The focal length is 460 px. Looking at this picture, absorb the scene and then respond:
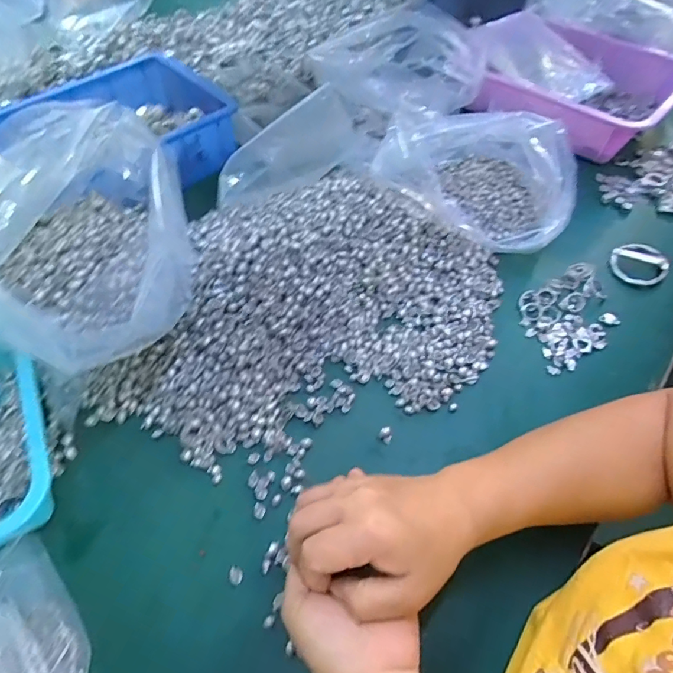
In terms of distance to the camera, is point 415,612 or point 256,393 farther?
point 256,393

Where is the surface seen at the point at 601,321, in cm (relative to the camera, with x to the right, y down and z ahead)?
(28.2, -1.5, 48.8)

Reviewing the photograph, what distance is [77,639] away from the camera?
0.34 meters

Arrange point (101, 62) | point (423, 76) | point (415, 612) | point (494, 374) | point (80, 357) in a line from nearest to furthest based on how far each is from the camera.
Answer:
1. point (415, 612)
2. point (80, 357)
3. point (494, 374)
4. point (423, 76)
5. point (101, 62)

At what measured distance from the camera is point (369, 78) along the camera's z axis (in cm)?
62.7

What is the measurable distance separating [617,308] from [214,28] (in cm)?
84.5

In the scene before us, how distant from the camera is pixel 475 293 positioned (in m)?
0.51

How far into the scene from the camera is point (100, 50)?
0.74 metres

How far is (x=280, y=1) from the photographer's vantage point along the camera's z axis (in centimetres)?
90.6

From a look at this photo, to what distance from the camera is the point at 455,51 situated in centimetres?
61.5

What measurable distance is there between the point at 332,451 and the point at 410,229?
269mm

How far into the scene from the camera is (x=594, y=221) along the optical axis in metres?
0.56

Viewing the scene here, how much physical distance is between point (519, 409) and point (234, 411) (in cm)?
27.3

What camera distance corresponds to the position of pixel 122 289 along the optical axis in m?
0.43

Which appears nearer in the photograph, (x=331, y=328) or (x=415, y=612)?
(x=415, y=612)

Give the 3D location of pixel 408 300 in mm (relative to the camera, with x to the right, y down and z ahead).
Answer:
(81, -40, 516)

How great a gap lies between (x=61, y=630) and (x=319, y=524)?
22.4 cm

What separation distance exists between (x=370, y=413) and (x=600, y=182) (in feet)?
1.45

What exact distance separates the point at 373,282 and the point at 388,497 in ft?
0.86

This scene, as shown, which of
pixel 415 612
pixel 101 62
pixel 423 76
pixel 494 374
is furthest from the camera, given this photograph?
pixel 101 62

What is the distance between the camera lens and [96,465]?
16.53 inches

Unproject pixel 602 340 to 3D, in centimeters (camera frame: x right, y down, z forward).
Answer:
(27.7, 0.4, 47.8)

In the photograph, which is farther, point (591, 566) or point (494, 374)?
point (494, 374)
